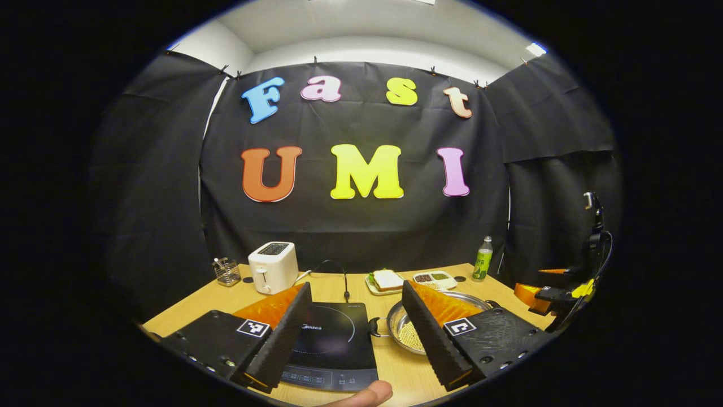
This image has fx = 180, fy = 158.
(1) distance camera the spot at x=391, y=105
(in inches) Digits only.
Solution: 33.2
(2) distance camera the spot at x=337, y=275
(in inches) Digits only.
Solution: 27.7
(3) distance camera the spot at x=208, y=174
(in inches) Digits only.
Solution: 27.8
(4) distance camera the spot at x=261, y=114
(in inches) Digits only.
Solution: 29.6
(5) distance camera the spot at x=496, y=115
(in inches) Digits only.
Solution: 32.1
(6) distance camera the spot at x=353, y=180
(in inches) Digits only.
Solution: 32.7
